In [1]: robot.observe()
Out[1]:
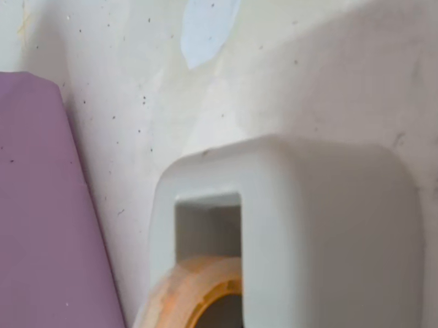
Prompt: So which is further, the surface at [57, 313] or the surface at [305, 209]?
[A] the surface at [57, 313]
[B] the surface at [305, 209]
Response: [A]

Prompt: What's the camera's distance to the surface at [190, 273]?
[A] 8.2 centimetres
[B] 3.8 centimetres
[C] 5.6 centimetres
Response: [A]

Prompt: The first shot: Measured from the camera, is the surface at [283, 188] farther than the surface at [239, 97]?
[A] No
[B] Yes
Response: [A]

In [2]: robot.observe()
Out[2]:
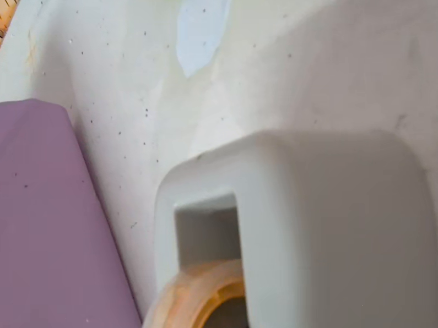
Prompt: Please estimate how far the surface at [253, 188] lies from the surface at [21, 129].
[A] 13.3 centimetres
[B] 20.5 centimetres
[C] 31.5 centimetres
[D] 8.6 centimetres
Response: [B]

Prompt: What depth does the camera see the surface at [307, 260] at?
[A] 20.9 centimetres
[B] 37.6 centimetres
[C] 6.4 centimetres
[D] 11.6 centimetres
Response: [C]

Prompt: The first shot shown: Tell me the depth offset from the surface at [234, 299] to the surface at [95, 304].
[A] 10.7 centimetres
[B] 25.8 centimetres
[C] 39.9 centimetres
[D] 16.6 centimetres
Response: [A]

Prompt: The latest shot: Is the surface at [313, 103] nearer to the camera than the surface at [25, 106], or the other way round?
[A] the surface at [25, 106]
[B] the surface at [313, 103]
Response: [B]

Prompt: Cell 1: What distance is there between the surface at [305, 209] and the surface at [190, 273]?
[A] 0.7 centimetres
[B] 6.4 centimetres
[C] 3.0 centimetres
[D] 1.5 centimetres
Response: [C]

